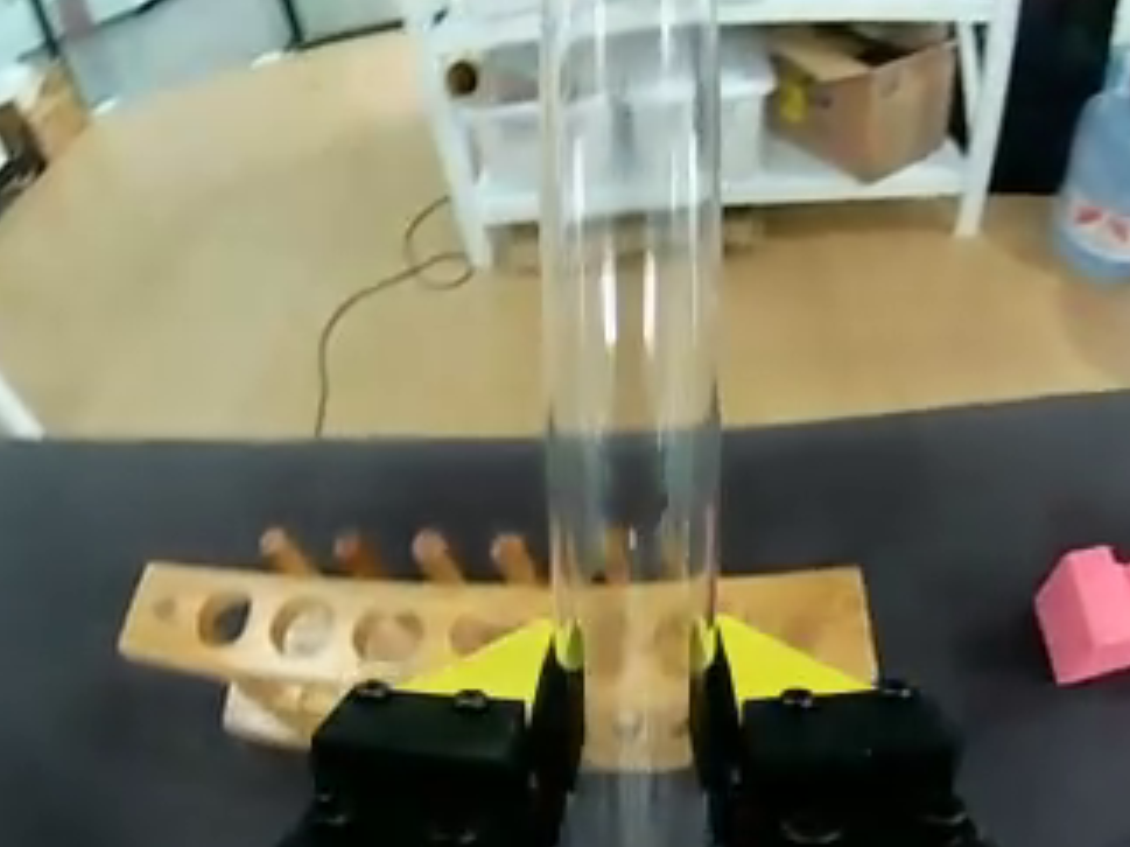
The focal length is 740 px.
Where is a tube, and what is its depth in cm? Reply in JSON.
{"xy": [627, 64], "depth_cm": 8.6}
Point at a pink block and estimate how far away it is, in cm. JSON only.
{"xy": [1096, 628], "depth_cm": 21.8}
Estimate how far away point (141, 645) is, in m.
0.189
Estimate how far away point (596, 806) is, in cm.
9.1
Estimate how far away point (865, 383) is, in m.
1.357
